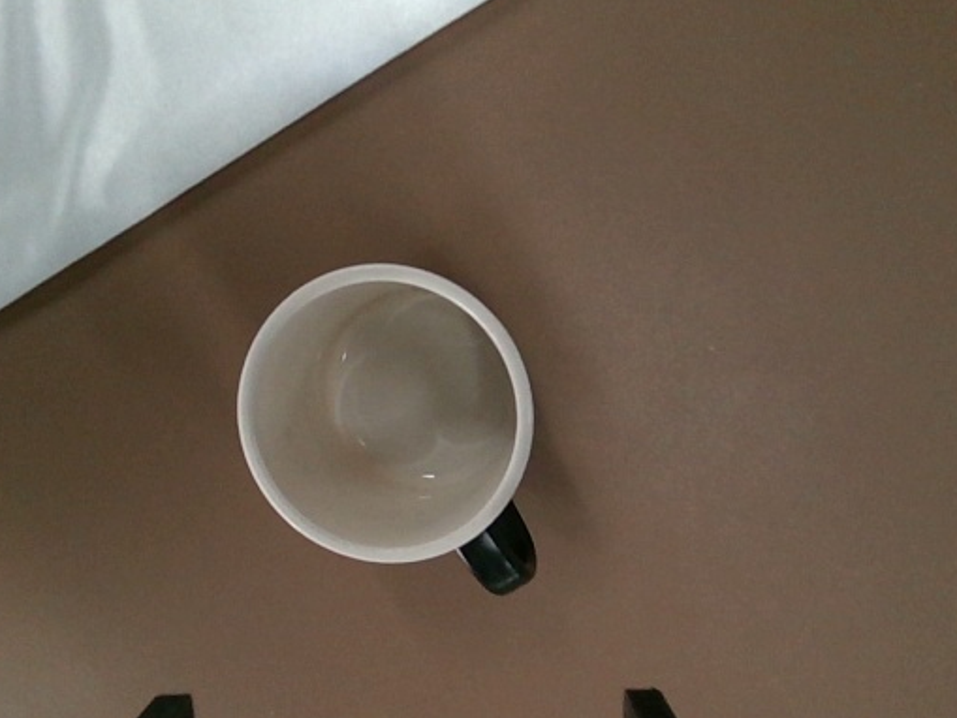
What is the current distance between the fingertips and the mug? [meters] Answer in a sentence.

From the fingertips, the distance to the mug comes to 0.171 m.

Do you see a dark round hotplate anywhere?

No.

